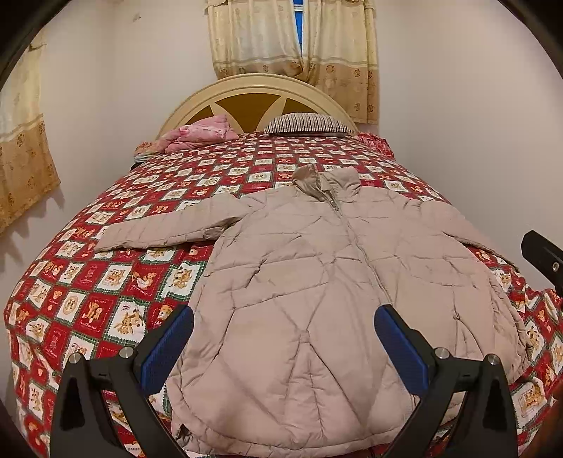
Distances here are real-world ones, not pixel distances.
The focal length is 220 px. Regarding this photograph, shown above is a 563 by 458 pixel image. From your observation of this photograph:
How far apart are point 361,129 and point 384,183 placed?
1345 mm

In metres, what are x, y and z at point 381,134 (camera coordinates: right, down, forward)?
(0.936, -1.009, 1.757)

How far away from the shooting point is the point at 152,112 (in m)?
1.60

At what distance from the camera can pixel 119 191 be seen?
845 millimetres

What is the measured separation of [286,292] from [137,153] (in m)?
2.15

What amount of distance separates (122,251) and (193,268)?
0.24 meters

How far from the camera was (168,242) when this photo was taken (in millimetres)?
439

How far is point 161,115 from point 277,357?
2.27 m

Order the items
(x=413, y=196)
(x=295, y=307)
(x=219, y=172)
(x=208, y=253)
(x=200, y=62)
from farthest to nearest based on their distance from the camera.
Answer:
(x=200, y=62) → (x=219, y=172) → (x=413, y=196) → (x=208, y=253) → (x=295, y=307)

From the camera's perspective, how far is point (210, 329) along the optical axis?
255mm

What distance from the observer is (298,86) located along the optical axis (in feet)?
4.93

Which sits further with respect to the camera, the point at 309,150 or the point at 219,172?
the point at 309,150

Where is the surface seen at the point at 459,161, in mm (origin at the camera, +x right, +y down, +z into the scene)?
(1347, -605, 1184)

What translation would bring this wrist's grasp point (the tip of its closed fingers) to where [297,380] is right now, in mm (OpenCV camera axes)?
(16, 113, 70)

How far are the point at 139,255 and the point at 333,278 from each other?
16.50 inches

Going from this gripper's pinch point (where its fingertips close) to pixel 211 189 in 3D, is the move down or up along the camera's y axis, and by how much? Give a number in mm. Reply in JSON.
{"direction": "up", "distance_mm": 213}

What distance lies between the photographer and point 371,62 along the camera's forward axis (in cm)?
130.0

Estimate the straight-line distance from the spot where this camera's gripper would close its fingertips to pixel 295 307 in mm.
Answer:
155

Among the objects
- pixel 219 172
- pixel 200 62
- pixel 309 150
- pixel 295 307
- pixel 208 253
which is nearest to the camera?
pixel 295 307

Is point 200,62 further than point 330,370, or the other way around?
point 200,62

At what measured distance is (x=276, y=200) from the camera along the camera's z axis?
55.1 centimetres

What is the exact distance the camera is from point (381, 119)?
1.66 meters

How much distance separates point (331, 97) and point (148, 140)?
1.81m

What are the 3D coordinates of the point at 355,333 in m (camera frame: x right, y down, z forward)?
(0.088, 0.110, 0.238)

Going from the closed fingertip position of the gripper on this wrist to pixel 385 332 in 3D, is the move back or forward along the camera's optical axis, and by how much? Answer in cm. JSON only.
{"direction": "back", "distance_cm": 3.1}

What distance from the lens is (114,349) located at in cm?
24.0

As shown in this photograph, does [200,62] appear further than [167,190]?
Yes
